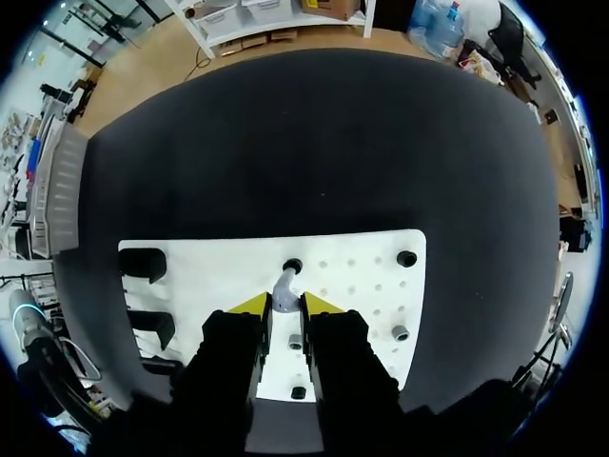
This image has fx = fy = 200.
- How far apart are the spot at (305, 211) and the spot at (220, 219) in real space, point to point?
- 68 mm.
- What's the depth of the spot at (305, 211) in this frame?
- 141 mm.
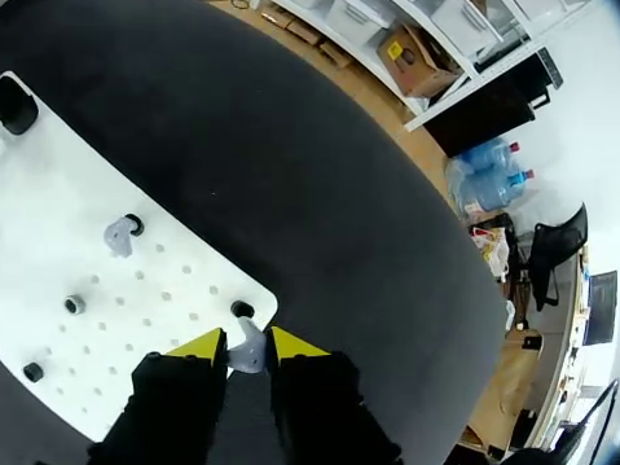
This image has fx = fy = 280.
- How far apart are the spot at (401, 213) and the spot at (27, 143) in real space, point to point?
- 297 mm.
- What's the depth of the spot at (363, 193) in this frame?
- 213 mm.
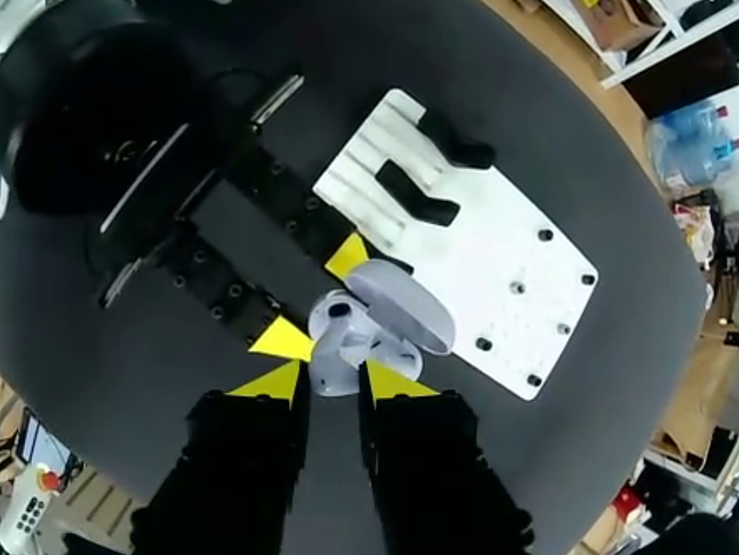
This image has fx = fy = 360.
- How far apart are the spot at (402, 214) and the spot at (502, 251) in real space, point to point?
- 101 mm.
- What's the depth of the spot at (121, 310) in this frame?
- 246 mm.
